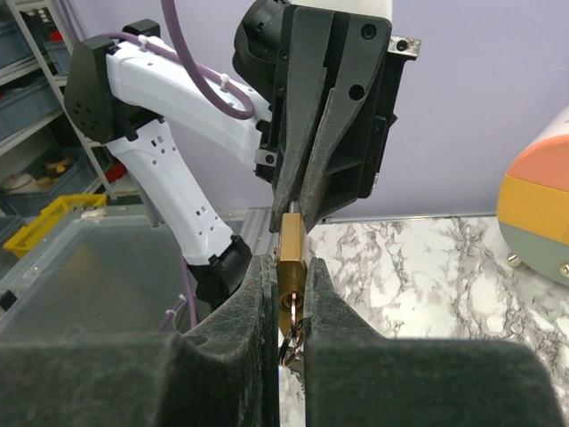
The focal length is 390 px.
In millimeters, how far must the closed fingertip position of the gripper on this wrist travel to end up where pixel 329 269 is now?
549

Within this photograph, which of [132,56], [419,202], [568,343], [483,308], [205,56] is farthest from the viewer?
[419,202]

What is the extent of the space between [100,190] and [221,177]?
2366mm

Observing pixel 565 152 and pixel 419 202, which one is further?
pixel 419 202

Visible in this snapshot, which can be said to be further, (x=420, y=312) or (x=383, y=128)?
(x=420, y=312)

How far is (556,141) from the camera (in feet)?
1.492

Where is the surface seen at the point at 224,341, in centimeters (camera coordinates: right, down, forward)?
(-1.1, 2.4, 7.4)

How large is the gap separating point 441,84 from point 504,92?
0.109 meters

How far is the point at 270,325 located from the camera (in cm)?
8.9

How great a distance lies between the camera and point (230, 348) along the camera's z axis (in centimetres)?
6.8

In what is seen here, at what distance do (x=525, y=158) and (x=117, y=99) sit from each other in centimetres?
50.5

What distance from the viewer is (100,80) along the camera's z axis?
1.290 feet

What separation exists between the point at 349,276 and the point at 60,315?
528 millimetres

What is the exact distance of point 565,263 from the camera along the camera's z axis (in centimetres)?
51.8

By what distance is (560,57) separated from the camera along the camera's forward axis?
0.590 metres

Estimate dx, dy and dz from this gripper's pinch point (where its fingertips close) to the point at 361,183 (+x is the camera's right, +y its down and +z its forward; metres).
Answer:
(0.042, -0.038, 0.081)

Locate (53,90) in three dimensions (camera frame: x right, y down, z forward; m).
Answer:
(-1.411, -0.755, 2.445)

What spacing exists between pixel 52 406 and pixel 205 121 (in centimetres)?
36.1

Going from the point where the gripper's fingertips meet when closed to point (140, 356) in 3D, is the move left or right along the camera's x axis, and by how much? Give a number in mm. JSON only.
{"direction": "left", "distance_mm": 17}

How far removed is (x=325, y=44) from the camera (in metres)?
0.198

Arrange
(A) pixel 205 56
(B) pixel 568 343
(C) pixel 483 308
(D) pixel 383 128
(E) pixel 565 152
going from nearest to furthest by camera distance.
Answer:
1. (D) pixel 383 128
2. (E) pixel 565 152
3. (B) pixel 568 343
4. (C) pixel 483 308
5. (A) pixel 205 56

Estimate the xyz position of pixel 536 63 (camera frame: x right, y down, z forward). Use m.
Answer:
(0.412, -0.245, 0.600)

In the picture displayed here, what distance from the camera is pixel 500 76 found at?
622 mm

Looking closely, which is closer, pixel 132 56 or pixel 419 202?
pixel 132 56

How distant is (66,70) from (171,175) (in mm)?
2384

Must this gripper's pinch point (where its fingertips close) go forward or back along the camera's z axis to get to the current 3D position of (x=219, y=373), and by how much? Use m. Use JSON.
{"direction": "back", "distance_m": 0.104}

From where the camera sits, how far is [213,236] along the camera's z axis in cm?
53.7
